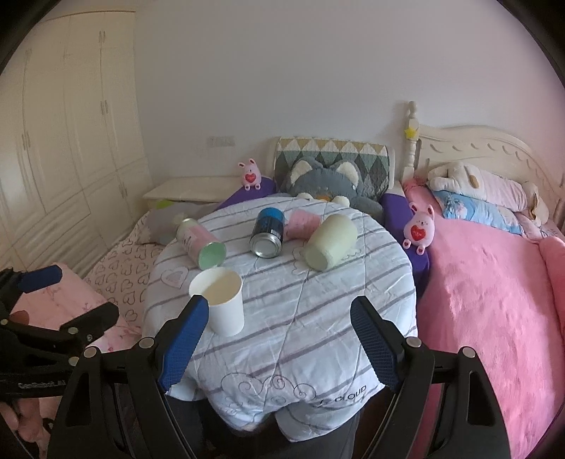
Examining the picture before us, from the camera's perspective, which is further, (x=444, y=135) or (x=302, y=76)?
(x=302, y=76)

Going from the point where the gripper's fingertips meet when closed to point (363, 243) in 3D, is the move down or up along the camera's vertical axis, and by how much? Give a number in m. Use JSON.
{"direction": "up", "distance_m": 0.034}

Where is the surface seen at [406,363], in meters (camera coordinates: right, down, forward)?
(0.049, 0.047, 0.064)

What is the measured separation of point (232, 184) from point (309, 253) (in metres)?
1.255

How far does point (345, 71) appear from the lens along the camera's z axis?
0.935 metres

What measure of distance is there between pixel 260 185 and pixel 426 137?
3.336 ft

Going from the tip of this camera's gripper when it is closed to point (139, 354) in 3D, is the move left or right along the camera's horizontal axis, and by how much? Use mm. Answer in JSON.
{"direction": "left", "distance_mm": 56}

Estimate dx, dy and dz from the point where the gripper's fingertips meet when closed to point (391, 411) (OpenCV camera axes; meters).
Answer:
(0.033, 0.015, -0.085)

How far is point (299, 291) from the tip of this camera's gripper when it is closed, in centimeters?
23.9

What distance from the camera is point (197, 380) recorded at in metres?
0.254

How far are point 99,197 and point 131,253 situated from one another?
0.749 meters

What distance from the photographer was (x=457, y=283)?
0.506 metres

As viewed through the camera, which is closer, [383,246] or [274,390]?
[274,390]

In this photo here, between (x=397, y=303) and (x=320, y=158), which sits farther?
(x=320, y=158)

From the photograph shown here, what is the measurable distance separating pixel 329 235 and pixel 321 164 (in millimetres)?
863

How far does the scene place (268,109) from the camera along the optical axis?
123.0 cm

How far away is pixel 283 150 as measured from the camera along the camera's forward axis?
46.95 inches

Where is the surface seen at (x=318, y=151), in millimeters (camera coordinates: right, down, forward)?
(219, -507, 1133)

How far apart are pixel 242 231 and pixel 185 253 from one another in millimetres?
146

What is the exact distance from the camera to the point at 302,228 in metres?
0.455

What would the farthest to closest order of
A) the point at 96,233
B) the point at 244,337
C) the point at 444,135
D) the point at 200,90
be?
1. the point at 96,233
2. the point at 200,90
3. the point at 444,135
4. the point at 244,337

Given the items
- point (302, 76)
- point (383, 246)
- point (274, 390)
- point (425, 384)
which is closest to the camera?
point (425, 384)

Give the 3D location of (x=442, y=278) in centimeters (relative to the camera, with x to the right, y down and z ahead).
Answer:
(52.0, 11.6, 54.6)

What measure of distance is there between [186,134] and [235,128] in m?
0.467

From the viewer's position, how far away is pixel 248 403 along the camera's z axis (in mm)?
248

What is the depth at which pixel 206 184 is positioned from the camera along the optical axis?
1546 millimetres

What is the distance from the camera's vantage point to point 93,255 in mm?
1370
